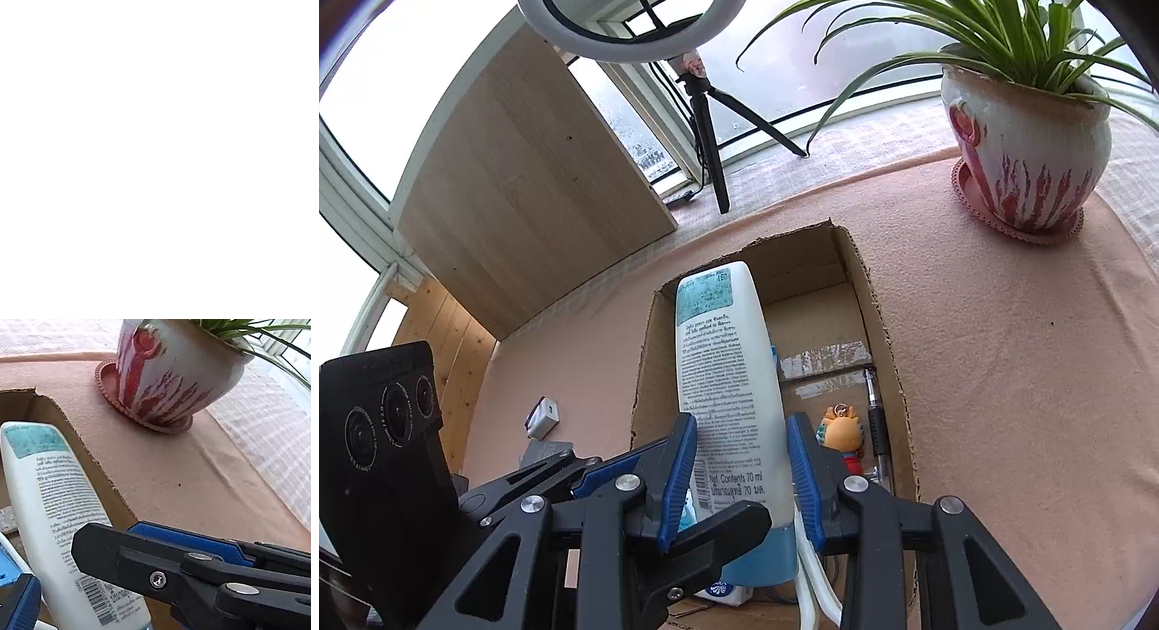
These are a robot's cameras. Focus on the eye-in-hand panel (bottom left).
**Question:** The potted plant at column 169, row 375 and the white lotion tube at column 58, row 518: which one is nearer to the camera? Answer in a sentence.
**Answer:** The nearer one is the white lotion tube.

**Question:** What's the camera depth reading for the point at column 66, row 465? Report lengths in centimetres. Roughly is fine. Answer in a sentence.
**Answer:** It's about 13cm away.

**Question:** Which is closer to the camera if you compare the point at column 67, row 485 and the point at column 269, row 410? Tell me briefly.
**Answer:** The point at column 67, row 485, it seems.

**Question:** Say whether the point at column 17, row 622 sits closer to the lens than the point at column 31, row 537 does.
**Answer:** yes

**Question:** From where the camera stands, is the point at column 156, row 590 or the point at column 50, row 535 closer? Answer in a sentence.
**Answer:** The point at column 156, row 590 is in front.

